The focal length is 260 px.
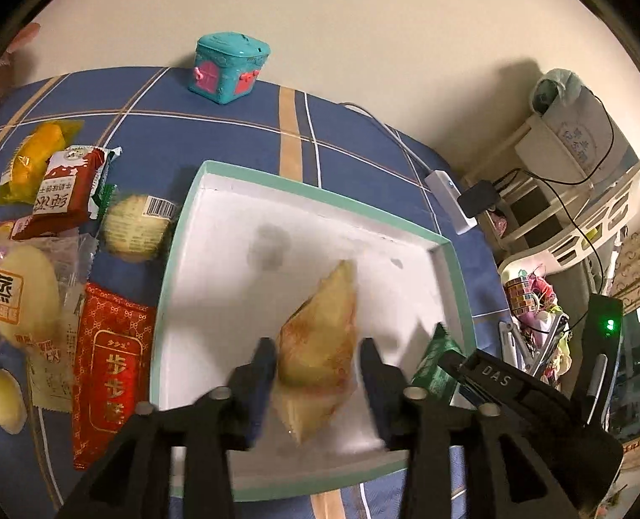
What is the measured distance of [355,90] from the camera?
39.1 cm

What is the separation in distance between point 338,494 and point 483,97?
0.679m

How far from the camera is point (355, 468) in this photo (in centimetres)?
13.9

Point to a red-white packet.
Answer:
[66, 192]

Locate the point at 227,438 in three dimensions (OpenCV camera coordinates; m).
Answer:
(-0.028, 0.053, 0.060)

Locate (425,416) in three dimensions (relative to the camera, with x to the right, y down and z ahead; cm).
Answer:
(3.1, 4.5, 6.1)

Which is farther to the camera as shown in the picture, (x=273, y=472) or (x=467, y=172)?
(x=467, y=172)

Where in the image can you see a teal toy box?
[230, 66]

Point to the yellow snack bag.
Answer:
(320, 348)

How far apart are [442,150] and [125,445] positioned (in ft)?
2.230

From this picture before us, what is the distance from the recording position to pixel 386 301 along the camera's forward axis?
23.9 centimetres

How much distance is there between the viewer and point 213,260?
0.179 metres

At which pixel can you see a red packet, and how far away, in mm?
(110,369), 99 mm

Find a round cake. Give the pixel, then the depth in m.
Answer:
(135, 232), 0.142 m

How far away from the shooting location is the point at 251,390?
77mm

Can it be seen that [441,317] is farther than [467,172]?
No

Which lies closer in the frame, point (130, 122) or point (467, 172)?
point (130, 122)

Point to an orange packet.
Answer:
(34, 159)

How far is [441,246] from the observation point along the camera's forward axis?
0.308 meters

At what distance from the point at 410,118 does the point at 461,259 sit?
12.05 inches

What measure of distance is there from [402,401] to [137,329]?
0.146 meters

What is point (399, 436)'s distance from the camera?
0.197 ft

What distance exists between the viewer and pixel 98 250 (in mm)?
138
